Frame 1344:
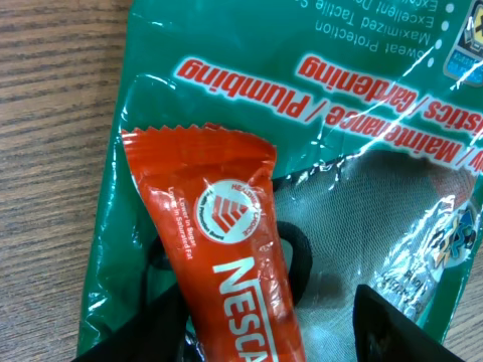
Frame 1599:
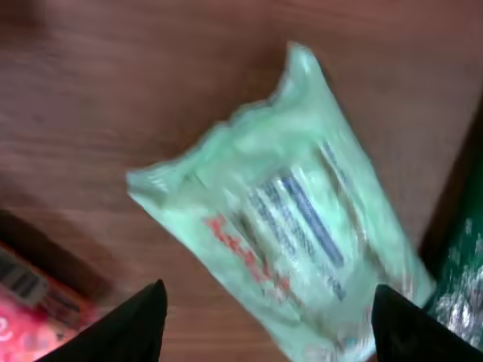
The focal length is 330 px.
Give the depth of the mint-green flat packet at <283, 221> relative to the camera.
About 0.118m.
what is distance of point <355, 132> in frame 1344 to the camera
About 0.086m.
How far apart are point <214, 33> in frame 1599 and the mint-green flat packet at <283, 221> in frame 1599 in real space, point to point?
About 0.072m.
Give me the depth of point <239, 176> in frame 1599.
About 0.111m.
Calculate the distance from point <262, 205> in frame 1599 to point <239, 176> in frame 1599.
About 0.013m.
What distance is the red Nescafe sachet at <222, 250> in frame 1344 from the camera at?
About 0.074m.
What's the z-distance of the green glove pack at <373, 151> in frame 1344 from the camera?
About 0.089m.
